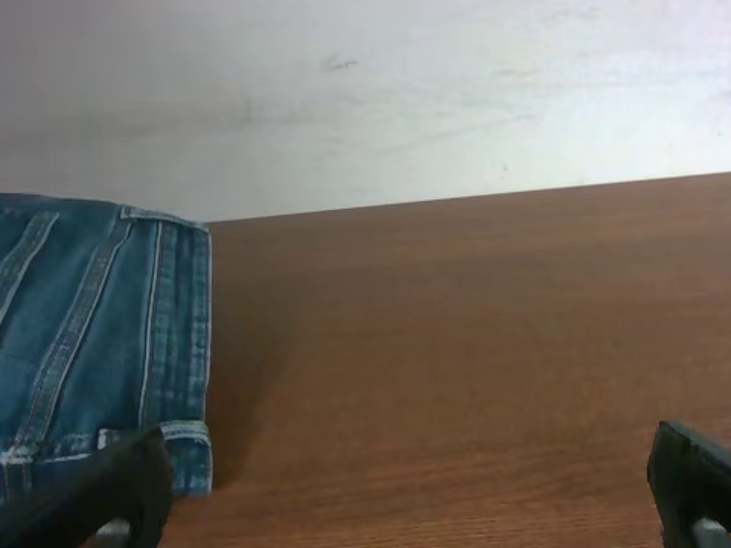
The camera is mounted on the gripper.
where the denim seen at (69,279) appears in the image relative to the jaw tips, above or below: above
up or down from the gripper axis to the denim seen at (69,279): down
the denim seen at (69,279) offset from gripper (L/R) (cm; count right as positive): -20.3
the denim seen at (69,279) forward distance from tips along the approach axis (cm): 18.6
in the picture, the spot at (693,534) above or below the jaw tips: below
